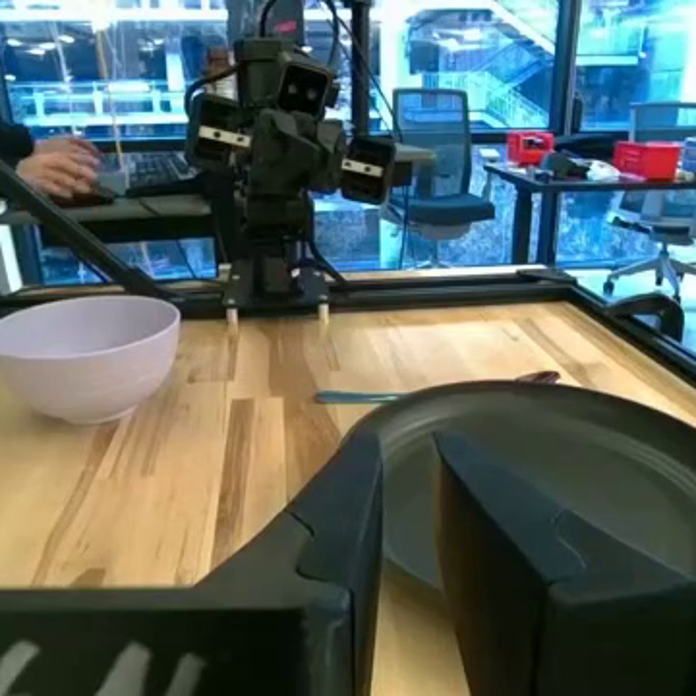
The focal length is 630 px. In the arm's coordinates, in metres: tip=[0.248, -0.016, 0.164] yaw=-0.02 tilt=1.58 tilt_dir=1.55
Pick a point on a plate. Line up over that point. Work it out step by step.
Plate: pixel (594, 492)
Where the gripper would land: below the picture
Offset right in the picture: about 0.146 m
Offset up in the picture: about 0.258 m
Picture right, in the arm's axes = (cos(yaw), sin(yaw)) = (cos(-0.02), sin(-0.02)) = (1.000, -0.020)
Picture up, in the arm's axes = (-sin(yaw), cos(yaw)) = (0.020, 1.000)
Move = offset right * picture right + offset up * picture up = 0.146 * (1.000, -0.020) + 0.258 * (0.020, 1.000) = (0.151, 0.255) m
Goal = tip + move = (0.248, -0.016) + (0.151, 0.255) = (0.399, 0.239) m
Distance to move = sqrt(0.151^2 + 0.255^2) = 0.296 m
Lined up to begin with (within 0.02 m)? 0.296 >= 0.02, so no
